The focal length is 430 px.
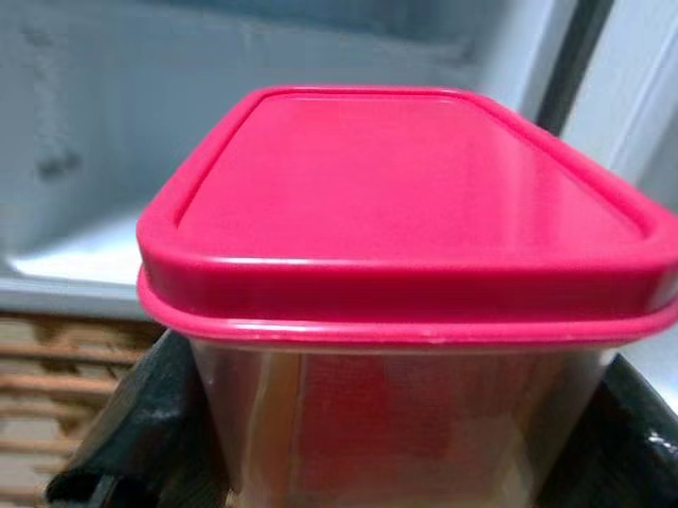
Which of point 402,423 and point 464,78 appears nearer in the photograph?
point 402,423

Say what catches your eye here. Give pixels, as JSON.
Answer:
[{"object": "pink-lidded container", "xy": [408, 275]}]

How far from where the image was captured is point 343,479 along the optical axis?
6.6 cm

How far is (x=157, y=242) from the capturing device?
53 millimetres

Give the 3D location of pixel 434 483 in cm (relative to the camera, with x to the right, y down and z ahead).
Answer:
(1.5, 3.7, 6.7)

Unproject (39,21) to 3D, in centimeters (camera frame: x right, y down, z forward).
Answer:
(-21.4, -16.4, 31.3)

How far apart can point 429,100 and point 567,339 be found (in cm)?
6.8

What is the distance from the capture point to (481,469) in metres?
0.065

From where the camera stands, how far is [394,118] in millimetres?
90

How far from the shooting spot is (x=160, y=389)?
6.0 cm

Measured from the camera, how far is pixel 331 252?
53mm

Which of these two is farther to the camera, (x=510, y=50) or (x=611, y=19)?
(x=510, y=50)

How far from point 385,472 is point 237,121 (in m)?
0.068

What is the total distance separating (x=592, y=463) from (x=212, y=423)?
57 mm

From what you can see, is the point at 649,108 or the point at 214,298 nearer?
the point at 214,298

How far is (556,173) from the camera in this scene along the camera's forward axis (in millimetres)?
68

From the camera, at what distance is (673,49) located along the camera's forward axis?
18.5 cm

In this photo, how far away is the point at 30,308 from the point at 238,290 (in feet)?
1.141
